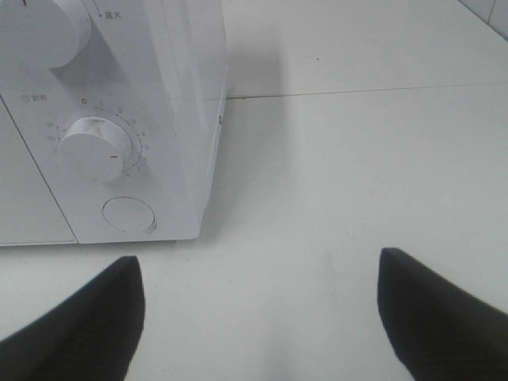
What left-right and up-down translation of the end effector aligns it with the timer knob seen at (96, 152), leaving depth alone? Measure in inches. Answer: 3.5 inches to the left / 0.1 inches up
Along the gripper's pointing direction, would the timer knob seen at (96, 152) lie beyond a 10 inches advance? (yes/no) Answer: No
